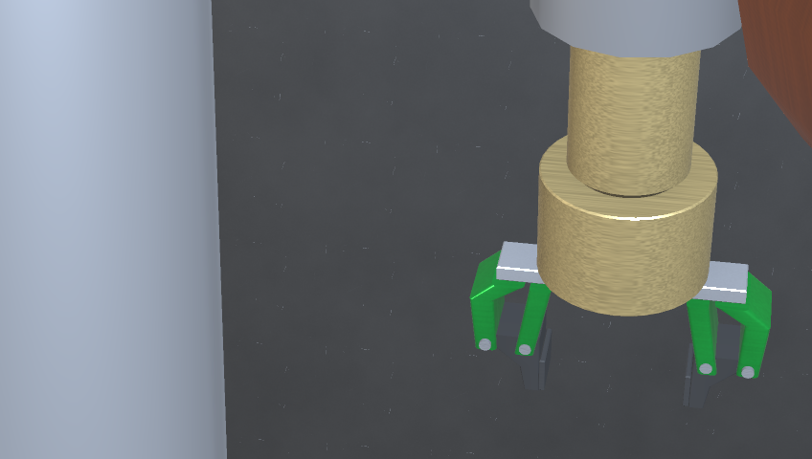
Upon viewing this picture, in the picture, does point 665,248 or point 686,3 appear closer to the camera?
point 686,3

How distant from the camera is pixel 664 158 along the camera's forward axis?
0.56 meters

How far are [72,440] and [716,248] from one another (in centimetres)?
63.3

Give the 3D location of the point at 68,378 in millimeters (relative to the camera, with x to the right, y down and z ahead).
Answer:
(-61, 27, 301)

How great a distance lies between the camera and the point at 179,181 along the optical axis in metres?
0.31

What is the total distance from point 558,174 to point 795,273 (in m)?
0.35

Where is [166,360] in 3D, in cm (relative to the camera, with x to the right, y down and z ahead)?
(-4.5, 2.4, 31.3)

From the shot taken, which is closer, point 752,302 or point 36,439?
point 36,439

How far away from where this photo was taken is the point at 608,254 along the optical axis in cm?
56.6

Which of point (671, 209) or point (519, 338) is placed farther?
point (519, 338)

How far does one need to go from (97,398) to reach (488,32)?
59.1cm

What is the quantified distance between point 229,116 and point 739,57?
0.894 ft

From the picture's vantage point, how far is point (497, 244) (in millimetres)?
910

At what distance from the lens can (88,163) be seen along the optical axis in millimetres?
291

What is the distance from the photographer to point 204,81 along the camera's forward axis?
1.025 feet

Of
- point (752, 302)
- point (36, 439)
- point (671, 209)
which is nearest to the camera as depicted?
point (36, 439)

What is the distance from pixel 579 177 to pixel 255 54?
35.8 centimetres

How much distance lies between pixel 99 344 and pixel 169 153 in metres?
0.04

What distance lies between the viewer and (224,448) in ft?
1.13

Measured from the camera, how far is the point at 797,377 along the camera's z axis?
36.02 inches

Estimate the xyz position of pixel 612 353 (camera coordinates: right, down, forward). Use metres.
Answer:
(0.114, 0.069, 0.923)

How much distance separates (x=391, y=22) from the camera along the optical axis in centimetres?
87.6

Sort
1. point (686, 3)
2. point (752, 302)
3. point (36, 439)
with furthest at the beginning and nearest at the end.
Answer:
point (752, 302), point (686, 3), point (36, 439)
